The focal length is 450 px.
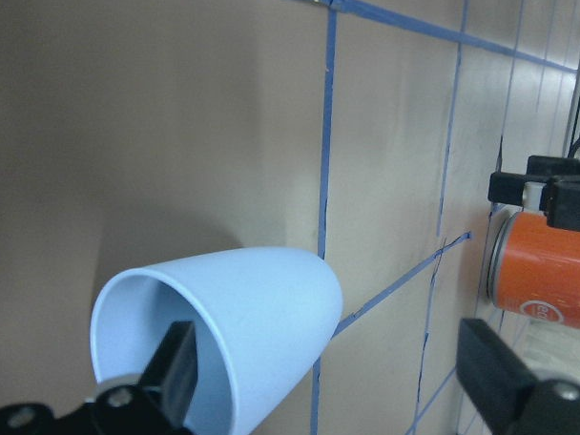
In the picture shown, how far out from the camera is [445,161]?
0.485m

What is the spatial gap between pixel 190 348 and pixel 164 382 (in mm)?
25

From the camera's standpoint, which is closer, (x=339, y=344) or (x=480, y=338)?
(x=480, y=338)

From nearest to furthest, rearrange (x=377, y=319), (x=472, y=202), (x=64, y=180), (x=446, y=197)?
(x=64, y=180), (x=377, y=319), (x=446, y=197), (x=472, y=202)

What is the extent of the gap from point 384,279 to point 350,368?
3.48 inches

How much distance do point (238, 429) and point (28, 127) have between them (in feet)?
0.424

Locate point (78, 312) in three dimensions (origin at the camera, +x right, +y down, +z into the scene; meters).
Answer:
(-0.087, 0.039, 0.184)

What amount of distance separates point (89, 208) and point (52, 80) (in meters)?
0.049

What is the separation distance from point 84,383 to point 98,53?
0.136 m

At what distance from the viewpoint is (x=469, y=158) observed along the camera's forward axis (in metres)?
0.557

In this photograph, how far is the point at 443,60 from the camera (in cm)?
42.6

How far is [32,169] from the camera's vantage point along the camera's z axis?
0.522 ft

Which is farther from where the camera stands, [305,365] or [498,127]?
[498,127]

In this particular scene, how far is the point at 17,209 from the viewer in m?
0.158

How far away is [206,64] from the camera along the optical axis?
0.210 m

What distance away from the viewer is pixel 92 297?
187 millimetres

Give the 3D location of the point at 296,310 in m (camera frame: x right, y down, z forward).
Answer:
(0.003, 0.040, 0.191)

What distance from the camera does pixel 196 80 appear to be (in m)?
0.207

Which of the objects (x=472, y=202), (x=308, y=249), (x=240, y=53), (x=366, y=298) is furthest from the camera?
(x=472, y=202)

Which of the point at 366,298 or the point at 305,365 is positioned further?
the point at 366,298

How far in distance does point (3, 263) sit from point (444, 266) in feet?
1.640

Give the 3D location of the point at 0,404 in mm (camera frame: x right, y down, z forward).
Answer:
(-108, 70, 166)

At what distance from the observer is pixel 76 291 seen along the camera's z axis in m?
0.182
